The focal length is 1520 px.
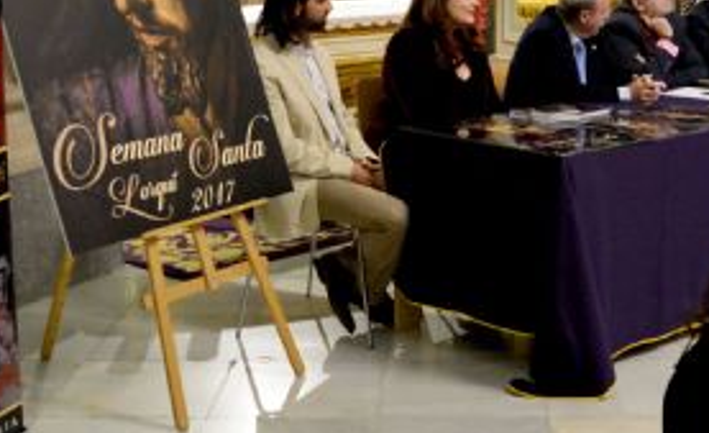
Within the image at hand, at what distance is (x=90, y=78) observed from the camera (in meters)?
3.83

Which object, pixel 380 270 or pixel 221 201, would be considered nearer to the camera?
pixel 221 201

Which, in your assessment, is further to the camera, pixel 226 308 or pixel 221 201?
pixel 226 308

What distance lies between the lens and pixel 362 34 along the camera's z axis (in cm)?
789

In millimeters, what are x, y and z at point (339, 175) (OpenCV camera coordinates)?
(-48, -131, 4865)

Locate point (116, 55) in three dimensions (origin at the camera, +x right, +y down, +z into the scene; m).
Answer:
(-0.59, -0.41, 3.89)

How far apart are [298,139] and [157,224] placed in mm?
1008

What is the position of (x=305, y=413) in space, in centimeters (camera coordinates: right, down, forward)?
(-13, 54, 426)

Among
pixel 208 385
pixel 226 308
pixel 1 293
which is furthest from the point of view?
pixel 226 308

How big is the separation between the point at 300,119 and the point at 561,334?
1.19 meters

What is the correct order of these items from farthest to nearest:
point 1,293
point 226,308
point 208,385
1. point 226,308
2. point 208,385
3. point 1,293

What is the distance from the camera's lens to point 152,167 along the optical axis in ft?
13.0

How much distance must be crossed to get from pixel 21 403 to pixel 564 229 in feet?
4.88

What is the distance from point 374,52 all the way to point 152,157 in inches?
160

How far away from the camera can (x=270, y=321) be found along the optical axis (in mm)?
5189

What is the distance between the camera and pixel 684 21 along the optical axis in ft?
20.0

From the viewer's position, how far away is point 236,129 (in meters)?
4.20

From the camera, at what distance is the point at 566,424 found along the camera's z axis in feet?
13.5

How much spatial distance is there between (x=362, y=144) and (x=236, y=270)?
0.93m

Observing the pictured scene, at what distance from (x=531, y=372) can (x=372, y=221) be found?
749mm

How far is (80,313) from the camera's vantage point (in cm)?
530

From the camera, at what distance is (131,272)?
19.1 feet
